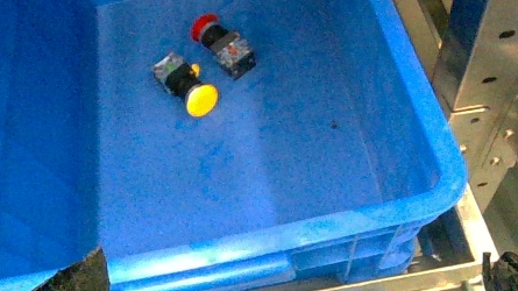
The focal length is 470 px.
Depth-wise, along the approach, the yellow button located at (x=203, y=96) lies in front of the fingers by 40.3 centimetres.
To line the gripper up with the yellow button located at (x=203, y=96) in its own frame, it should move 6.8 centimetres to the left and 12.0 centimetres down.
